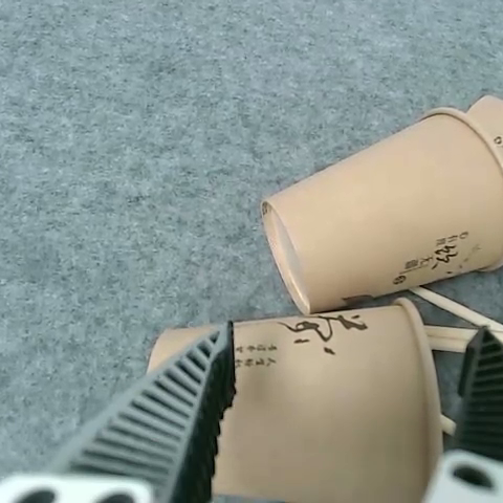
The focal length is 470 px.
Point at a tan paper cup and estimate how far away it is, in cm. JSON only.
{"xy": [416, 210], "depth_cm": 17.1}
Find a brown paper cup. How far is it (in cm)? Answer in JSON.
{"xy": [332, 418], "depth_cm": 13.0}
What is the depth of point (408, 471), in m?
0.127
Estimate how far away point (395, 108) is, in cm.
27.4
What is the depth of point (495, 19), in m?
0.322
